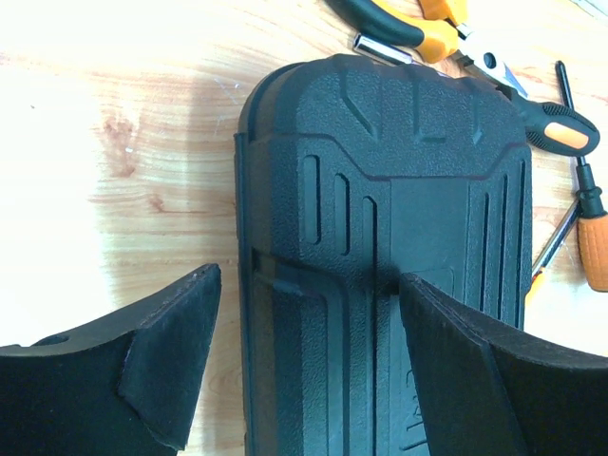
Input: Which way is the black-handled screwdriver at <558, 130>, left or right of the gripper jaws? Reply in plain English.
Output: To center on the black-handled screwdriver at <558, 130>, the arm must translate right.
Input: what depth is the black-handled screwdriver at <558, 130> at
Reply in plain English.
Output: The distance from the camera to the black-handled screwdriver at <558, 130> is 24.2 cm.
